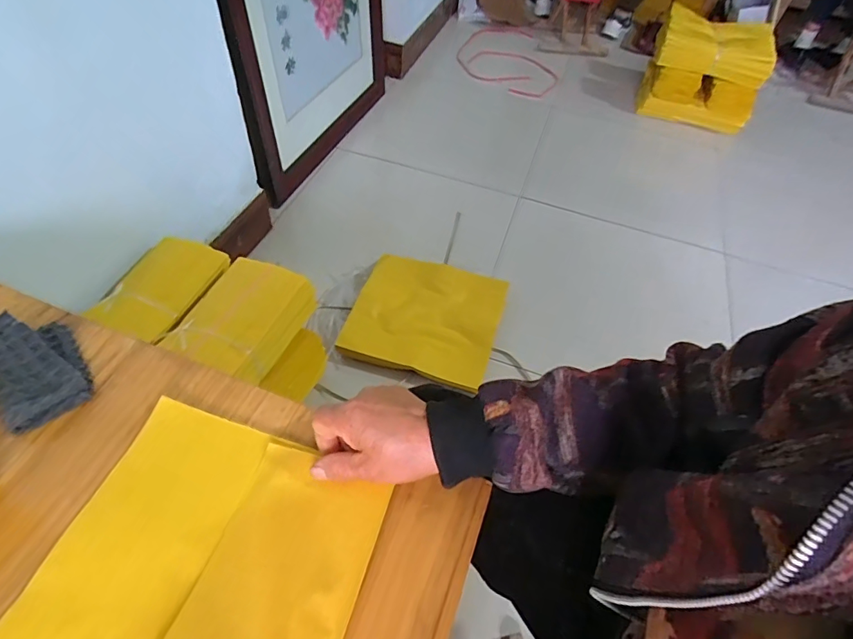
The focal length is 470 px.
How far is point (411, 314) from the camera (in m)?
1.024
